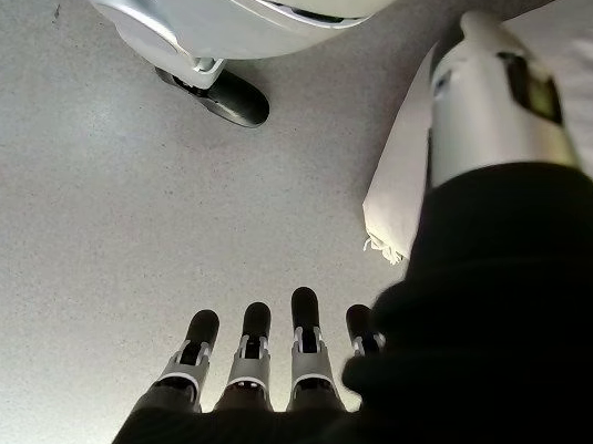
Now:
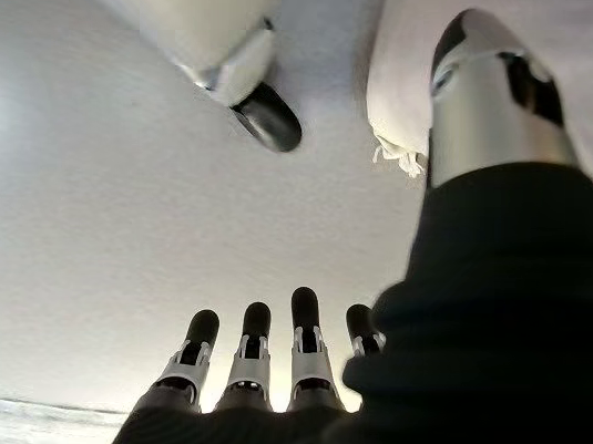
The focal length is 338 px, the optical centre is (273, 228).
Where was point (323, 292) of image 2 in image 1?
hidden
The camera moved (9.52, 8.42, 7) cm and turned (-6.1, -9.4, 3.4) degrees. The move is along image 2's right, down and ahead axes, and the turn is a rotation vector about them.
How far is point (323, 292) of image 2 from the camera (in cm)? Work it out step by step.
Same point in image 1: hidden, so can't triangulate
Depth: about 56.6 cm
